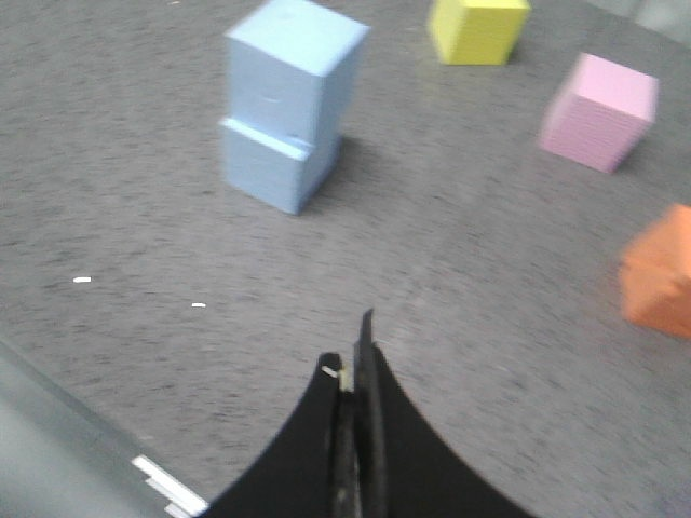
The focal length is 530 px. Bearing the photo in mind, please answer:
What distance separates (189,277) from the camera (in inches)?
13.50

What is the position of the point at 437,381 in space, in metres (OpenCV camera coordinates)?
(0.058, 0.082, 0.324)

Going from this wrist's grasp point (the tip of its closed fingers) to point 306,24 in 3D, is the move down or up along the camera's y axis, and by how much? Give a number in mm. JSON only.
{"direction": "up", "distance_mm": 164}

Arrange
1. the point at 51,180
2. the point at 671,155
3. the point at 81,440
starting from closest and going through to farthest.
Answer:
1. the point at 81,440
2. the point at 51,180
3. the point at 671,155

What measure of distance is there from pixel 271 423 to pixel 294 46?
0.213 meters

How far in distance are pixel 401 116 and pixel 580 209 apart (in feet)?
0.544

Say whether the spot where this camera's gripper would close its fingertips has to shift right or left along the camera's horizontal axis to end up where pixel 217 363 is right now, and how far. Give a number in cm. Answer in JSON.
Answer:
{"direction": "left", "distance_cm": 7.6}

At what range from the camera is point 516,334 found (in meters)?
0.352

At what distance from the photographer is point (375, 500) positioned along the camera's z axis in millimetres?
69

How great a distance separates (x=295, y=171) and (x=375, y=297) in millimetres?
98

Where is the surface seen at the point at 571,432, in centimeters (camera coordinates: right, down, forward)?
(13.6, 11.0, 31.8)

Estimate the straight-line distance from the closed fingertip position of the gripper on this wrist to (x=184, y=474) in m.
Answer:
0.201

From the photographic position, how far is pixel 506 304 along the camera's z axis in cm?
36.4

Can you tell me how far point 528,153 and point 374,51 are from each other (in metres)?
0.176

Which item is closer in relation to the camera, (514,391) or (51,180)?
(514,391)

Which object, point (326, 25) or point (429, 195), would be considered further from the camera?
point (429, 195)

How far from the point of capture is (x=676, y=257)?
13.26 inches

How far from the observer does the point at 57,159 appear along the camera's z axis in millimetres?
385

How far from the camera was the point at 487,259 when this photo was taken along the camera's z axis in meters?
0.384

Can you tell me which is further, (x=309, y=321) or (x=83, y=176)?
(x=83, y=176)

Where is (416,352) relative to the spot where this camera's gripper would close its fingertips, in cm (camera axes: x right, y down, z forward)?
(4.4, 3.4, 21.7)

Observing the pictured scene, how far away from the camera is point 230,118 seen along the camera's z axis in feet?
1.146

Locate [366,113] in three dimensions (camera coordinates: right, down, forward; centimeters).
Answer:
(2.1, -11.4, 45.8)

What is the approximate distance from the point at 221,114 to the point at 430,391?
270mm

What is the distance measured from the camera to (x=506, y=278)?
37.6 centimetres

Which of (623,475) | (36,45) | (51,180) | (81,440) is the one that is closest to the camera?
(81,440)

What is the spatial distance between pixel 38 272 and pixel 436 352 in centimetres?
25.3
